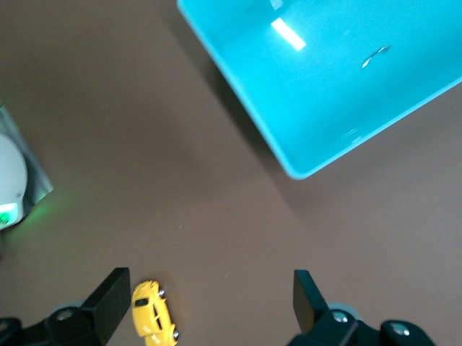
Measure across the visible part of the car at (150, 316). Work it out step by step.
Physical size ~ 5.2 cm
Edge pixels: (134, 322), (168, 310)
Size in pixels = sqrt((168 - 134)**2 + (322 - 310)**2) = 36 px
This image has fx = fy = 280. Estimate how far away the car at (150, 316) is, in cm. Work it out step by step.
Distance from the camera = focal length * physical size / size in pixels = 280 * 5.2 / 36 = 40.4 cm
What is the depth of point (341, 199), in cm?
37.2
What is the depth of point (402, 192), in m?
0.36
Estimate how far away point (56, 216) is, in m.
0.47
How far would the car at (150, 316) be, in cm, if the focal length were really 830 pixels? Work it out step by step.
Distance from the camera = focal length * physical size / size in pixels = 830 * 5.2 / 36 = 119.9 cm
